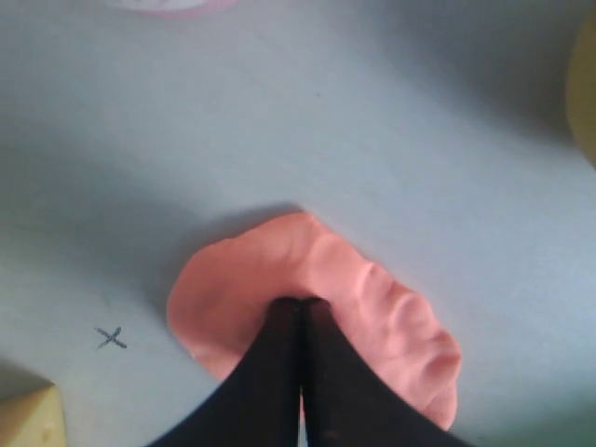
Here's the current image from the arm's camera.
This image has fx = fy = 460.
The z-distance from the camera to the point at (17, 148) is 12 centimetres.
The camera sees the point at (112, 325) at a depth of 14 centimetres.
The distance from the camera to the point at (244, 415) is 7 centimetres.
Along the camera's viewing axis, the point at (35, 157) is 12 centimetres out.
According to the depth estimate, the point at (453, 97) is 12 centimetres from the camera.
